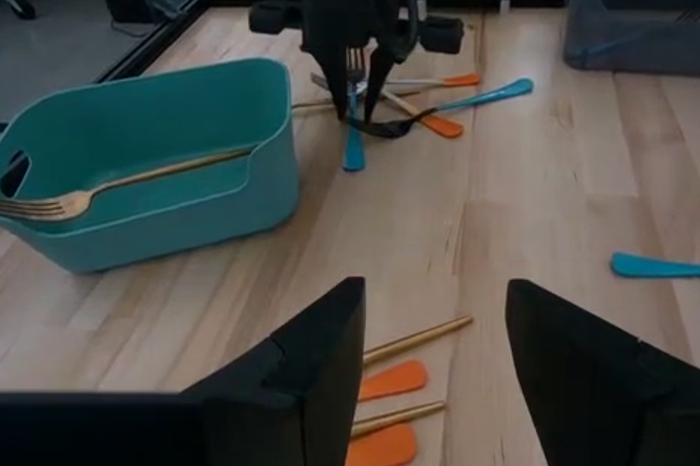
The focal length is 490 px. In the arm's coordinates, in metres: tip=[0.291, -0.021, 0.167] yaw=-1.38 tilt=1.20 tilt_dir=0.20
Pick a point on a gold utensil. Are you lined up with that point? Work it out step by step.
Gold utensil: at (417, 338)
Spot straight below the gripper: below the picture
Error right in the picture ≈ -0.006 m
Error up in the picture ≈ 0.105 m
Picture right, in the arm's axes = (cos(yaw), sin(yaw)) = (cos(-1.38), sin(-1.38)) = (0.190, -0.982)
Picture up, in the arm's axes = (-sin(yaw), cos(yaw)) = (0.982, 0.190)
Move = error right × picture right + error up × picture up = -0.006 × (0.190, -0.982) + 0.105 × (0.982, 0.190) = (0.102, 0.026) m
Goal = tip + move = (0.291, -0.021) + (0.102, 0.026) = (0.393, 0.005) m
Distance to move = √(0.102² + 0.026²) = 0.105 m
Lined up (within 0.02 m)? 0.105 ≥ 0.02, so no
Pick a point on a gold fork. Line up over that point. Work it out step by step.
Gold fork: at (59, 208)
Spot straight below the gripper: below the picture
Error right in the picture ≈ -0.245 m
Error up in the picture ≈ 0.182 m
Picture right, in the arm's axes = (cos(yaw), sin(yaw)) = (cos(-1.38), sin(-1.38)) = (0.190, -0.982)
Picture up, in the arm's axes = (-sin(yaw), cos(yaw)) = (0.982, 0.190)
Move = error right × picture right + error up × picture up = -0.245 × (0.190, -0.982) + 0.182 × (0.982, 0.190) = (0.132, 0.275) m
Goal = tip + move = (0.291, -0.021) + (0.132, 0.275) = (0.423, 0.254) m
Distance to move = √(0.132² + 0.275²) = 0.305 m
Lined up to begin with (within 0.02 m)? 0.305 ≥ 0.02, so no
